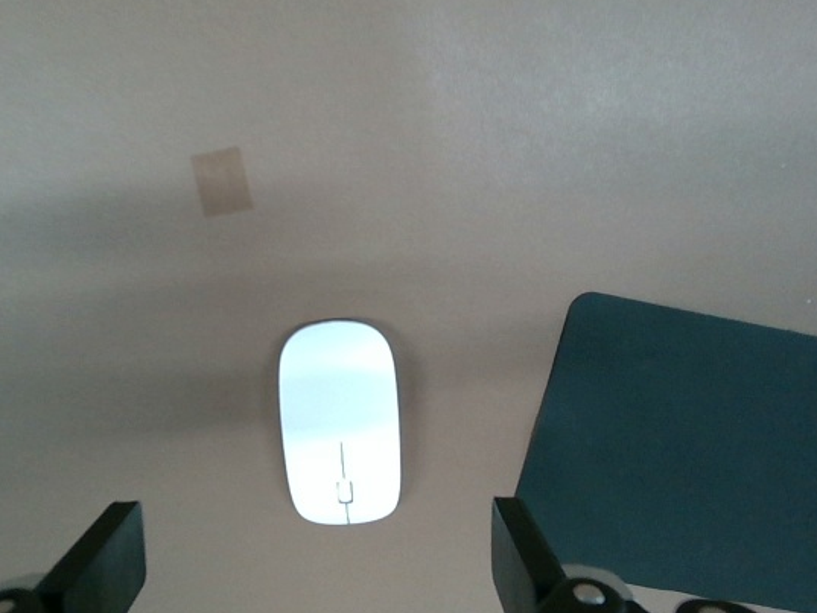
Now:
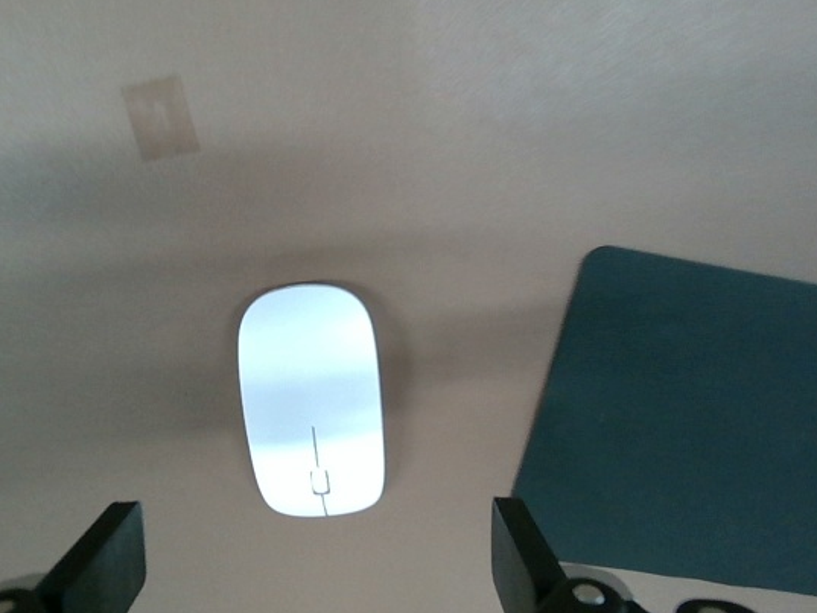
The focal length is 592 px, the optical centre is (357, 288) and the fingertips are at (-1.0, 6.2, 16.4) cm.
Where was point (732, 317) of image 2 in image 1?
[700, 355]
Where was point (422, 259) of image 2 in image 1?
[435, 298]
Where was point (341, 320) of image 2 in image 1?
[368, 351]
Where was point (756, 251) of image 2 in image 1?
[719, 299]
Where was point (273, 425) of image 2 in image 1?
[307, 439]
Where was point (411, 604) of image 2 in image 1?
[421, 609]
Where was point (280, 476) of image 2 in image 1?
[311, 487]
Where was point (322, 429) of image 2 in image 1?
[349, 444]
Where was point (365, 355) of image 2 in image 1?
[388, 381]
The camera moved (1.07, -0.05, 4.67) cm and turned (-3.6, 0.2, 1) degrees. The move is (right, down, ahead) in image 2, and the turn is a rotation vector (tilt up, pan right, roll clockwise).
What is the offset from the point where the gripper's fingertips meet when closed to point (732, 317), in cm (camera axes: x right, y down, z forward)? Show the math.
Match in image 1: (700, 355)
Lens distortion: small
Corrected for the turn = (700, 355) rotated by (3.6, -0.2, -1) degrees = (696, 312)
Disparity in x = 696 − 732 = -36 px
Pixels from centre = 696 − 357 = 339 px
Depth = (focal length × move right − pixels from centre × move ahead) ÷ disparity = (592 × 1.07 − 339 × 4.67) ÷ (-36) = (633.44 − 1583.13) ÷ (-36) = -949.69 ÷ (-36) = 26.4 cm
Right of the camera ≈ 17.0 cm
Down from the camera ≈ 1.3 cm
Offset = (right, down, depth) − fingertips = (17.0, 1.3, 26.4) − (-1.0, 6.2, 16.4) = (18.0, -4.9, 10.0) cm
Would the fingertips close on that exact spot? no
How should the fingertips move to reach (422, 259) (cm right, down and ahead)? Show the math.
Match in image 1: (435, 298)
Lens distortion: small
Corrected for the turn = (435, 298) rotated by (3.6, -0.2, -1) degrees = (433, 259)
Disparity in x = 433 − 422 = 11 px
Pixels from centre = 433 − 357 = 76 px
Depth = (focal length × move right − pixels from centre × move ahead) ÷ disparity = (592 × 1.07 − 76 × 4.67) ÷ 11 = (633.44 − 354.92) ÷ 11 = 278.52 ÷ 11 = 25.3 cm
Right of the camera = (x − centre x) × depth ÷ focal length = (422 − 357) × 25.3 ÷ 592 = 2.8 cm
Down from the camera = (y − centre y) × depth ÷ focal length = (259 − 288) × 25.3 ÷ 592 = -1.2 cm
Offset = (right, down, depth) − fingertips = (2.8, -1.2, 25.3) − (-1.0, 6.2, 16.4) = (3.8, -7.4, 8.9) cm
Would the fingertips close on that exact spot? no
